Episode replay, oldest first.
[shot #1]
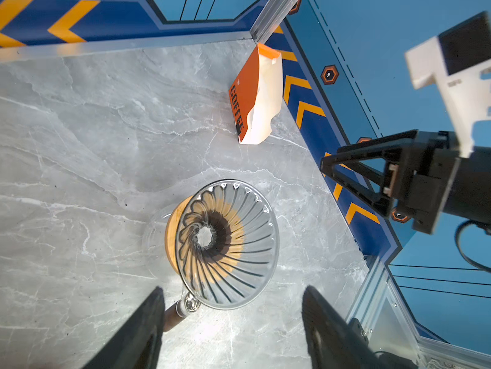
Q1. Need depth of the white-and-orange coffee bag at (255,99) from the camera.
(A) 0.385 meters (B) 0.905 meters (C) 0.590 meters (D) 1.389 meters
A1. A

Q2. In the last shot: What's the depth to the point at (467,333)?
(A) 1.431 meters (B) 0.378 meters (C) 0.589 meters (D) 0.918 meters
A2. C

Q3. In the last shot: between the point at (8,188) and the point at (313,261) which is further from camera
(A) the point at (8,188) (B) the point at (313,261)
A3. B

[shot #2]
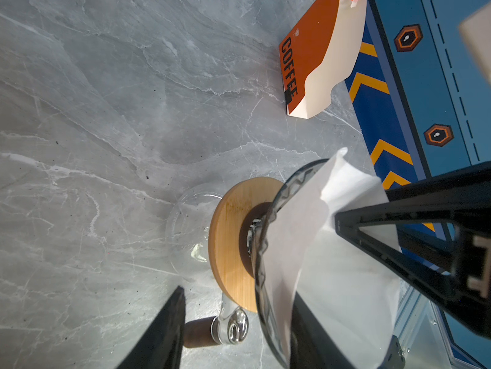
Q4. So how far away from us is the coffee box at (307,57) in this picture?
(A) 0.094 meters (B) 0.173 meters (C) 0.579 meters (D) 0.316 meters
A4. D

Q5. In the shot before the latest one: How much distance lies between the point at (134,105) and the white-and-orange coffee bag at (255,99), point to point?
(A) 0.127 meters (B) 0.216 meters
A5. B

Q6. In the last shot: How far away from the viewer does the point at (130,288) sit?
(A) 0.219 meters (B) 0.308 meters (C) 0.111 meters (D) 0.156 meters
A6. A

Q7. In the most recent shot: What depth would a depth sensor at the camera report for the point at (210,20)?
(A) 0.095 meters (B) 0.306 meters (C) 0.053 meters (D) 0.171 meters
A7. B

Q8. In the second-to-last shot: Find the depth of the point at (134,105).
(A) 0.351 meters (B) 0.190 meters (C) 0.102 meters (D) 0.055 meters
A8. A

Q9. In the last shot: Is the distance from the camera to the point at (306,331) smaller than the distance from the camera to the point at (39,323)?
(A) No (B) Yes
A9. B

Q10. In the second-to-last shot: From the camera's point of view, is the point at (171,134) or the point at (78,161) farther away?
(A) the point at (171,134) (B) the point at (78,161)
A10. A

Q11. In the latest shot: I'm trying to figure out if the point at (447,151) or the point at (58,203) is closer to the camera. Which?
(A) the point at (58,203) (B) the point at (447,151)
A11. A

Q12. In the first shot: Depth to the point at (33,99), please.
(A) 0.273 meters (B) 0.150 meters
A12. A

